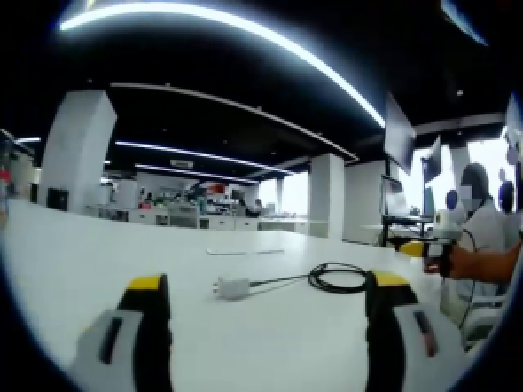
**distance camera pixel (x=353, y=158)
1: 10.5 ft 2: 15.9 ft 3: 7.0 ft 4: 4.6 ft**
2

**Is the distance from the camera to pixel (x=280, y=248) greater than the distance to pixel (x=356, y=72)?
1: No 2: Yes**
1

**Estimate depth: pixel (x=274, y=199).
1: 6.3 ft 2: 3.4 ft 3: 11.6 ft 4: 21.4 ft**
4

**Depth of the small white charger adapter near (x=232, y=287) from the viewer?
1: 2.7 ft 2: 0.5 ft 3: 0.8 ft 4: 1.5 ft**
3

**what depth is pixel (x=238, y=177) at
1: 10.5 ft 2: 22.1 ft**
2

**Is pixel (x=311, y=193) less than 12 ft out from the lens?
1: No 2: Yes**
1

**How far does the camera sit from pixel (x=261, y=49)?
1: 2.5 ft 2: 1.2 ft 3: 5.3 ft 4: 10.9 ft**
3

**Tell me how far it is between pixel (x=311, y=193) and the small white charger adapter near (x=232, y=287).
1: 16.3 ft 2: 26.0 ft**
1

